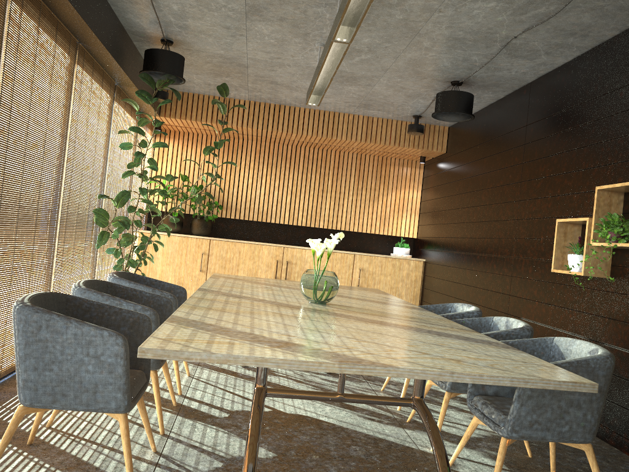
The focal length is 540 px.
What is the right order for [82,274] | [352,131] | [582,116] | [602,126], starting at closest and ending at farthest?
[602,126] → [582,116] → [82,274] → [352,131]

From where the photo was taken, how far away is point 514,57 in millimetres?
5650

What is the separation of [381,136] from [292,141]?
156 cm

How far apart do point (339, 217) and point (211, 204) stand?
2.32 metres

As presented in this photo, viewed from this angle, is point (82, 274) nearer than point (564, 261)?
No

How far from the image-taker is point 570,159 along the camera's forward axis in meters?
5.36

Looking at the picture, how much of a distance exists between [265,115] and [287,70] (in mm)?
1841

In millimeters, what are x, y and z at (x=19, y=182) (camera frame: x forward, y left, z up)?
(4324, 2338, 422)

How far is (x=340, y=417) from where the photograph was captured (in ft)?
14.3

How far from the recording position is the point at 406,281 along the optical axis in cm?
946

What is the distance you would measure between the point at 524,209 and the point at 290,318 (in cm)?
403

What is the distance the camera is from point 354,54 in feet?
19.9

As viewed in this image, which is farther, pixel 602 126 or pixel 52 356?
pixel 602 126

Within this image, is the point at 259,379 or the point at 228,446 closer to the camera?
the point at 259,379

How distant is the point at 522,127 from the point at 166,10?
418cm

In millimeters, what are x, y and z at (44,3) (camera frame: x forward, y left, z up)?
(4402, 2182, 1874)

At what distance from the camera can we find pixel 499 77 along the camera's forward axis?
6.30 metres

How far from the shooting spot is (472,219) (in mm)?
7637

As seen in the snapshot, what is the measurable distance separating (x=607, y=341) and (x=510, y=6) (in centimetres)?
290

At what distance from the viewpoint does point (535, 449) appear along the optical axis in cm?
409

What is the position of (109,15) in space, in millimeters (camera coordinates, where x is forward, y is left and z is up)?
(5378, 2029, 2180)

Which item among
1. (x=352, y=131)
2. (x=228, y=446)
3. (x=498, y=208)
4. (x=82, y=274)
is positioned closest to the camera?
(x=228, y=446)

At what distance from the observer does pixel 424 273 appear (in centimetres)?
944
